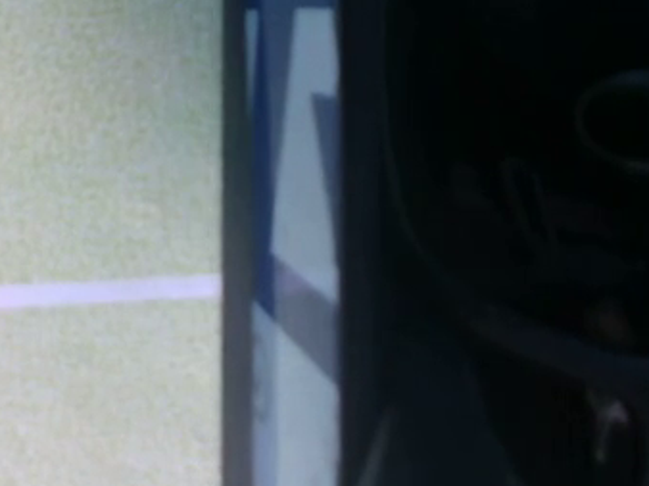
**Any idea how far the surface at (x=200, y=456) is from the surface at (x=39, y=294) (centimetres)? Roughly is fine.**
3 centimetres.

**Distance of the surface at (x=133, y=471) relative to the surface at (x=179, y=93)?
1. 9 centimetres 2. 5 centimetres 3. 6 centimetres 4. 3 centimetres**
2

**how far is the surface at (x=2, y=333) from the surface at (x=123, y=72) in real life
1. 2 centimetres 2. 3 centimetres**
2

